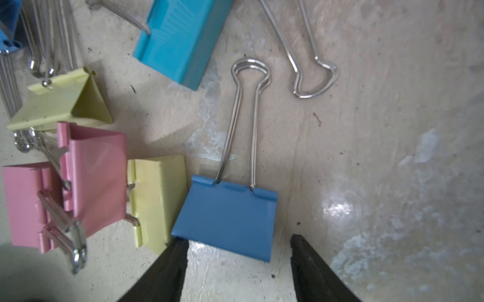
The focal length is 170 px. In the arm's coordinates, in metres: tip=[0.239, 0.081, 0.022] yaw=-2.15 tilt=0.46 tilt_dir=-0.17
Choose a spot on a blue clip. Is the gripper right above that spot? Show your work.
Blue clip: at (227, 214)
Spot straight below the gripper: (244, 234)
Offset right in the image ≈ -0.006 m
Offset up in the image ≈ 0.019 m
Image right, in the arm's axes = (cos(yaw), sin(yaw)) = (cos(-2.15), sin(-2.15)) = (-0.547, -0.837)
Image up, in the arm's axes = (-sin(yaw), cos(yaw)) = (0.837, -0.547)
Move = offset right × image right + offset up × image up = -0.006 × (-0.547, -0.837) + 0.019 × (0.837, -0.547) = (0.019, -0.005) m
Target = tip + move = (0.239, 0.081) + (0.019, -0.005) = (0.258, 0.076) m
Length of the move = √(0.019² + (-0.005)²) = 0.01965 m
Lined up (within 0.02 m)? 0.01965 < 0.02, so yes
